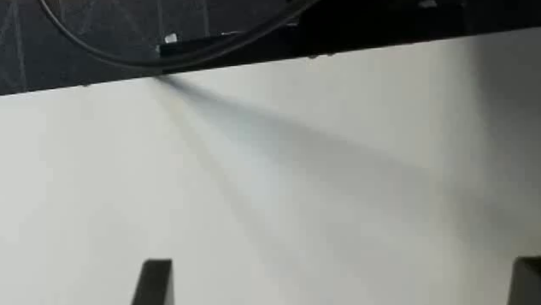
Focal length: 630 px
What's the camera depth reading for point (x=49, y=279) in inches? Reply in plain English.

Point (x=49, y=279) sits 14.2 inches from the camera.

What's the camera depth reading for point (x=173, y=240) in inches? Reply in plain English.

Point (x=173, y=240) sits 14.1 inches from the camera.

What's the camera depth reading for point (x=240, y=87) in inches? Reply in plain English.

Point (x=240, y=87) sits 14.0 inches from the camera.

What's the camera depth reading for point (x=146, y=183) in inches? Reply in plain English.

Point (x=146, y=183) sits 14.1 inches from the camera.

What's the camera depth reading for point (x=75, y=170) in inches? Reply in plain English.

Point (x=75, y=170) sits 14.1 inches from the camera.

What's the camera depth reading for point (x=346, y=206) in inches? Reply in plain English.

Point (x=346, y=206) sits 14.1 inches from the camera.

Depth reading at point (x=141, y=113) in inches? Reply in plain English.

Along the camera's viewing axis, point (x=141, y=113) is 14.1 inches out.

